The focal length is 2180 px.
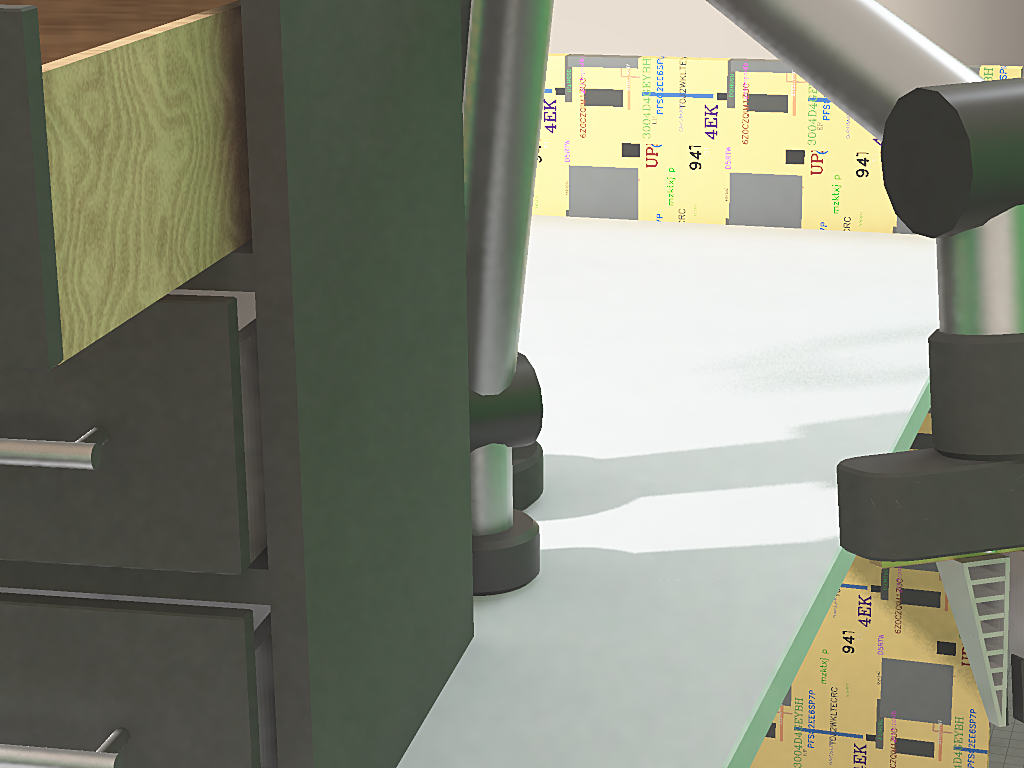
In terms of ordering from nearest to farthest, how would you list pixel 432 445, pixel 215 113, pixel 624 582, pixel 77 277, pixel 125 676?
pixel 77 277, pixel 215 113, pixel 125 676, pixel 432 445, pixel 624 582

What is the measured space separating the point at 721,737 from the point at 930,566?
4.358ft

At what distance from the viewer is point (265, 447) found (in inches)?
36.90

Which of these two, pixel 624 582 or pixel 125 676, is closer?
pixel 125 676

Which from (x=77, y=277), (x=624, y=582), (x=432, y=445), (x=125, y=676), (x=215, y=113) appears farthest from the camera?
(x=624, y=582)

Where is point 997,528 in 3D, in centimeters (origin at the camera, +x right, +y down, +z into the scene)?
(19.4, 5.8, 87.1)

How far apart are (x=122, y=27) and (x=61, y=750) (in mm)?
338

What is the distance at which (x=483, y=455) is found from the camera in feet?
4.384

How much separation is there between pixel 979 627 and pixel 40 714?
41.7 cm

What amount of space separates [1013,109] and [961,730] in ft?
5.637

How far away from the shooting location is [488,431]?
1.327 m

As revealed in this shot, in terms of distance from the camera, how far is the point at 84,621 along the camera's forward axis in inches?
38.04

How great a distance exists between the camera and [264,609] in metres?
1.279

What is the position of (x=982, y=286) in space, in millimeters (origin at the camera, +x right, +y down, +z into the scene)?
(187, -39, 867)

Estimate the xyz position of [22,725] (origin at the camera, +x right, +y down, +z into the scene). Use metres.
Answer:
(-0.221, 0.154, 0.988)

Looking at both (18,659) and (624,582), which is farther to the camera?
(624,582)

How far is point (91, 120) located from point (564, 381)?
106.0 centimetres

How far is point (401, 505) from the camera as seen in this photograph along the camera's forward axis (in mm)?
1107

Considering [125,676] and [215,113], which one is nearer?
[215,113]

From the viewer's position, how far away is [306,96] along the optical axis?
0.922m

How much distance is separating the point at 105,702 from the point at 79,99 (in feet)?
1.071

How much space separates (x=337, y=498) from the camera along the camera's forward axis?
0.994 m

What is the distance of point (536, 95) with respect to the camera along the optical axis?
48.83 inches
